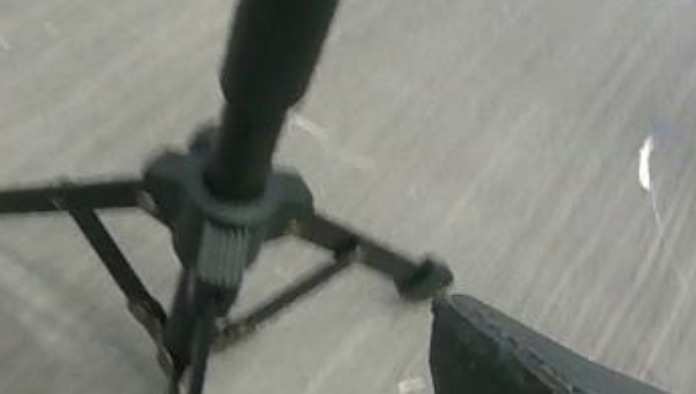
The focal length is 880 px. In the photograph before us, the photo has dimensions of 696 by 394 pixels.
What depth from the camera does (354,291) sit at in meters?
0.308

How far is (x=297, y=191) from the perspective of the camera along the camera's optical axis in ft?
0.703

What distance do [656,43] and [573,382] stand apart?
0.391 meters

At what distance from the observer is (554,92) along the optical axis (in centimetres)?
41.4

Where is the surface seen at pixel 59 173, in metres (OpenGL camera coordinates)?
(-0.102, 0.008, -0.300)

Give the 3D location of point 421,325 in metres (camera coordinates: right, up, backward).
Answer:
(0.023, -0.044, -0.307)

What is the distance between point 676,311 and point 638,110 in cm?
11.2

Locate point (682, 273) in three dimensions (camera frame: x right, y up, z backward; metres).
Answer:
(0.126, -0.030, -0.363)

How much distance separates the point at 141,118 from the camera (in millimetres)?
329

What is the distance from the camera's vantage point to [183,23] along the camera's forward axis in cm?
37.1

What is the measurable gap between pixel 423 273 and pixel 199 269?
13.0cm

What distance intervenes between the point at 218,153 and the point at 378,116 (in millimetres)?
185

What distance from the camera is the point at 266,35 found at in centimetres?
16.0

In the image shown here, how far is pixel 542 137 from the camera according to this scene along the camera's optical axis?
392mm

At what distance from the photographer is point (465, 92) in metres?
0.396

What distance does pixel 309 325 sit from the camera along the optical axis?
0.960 ft
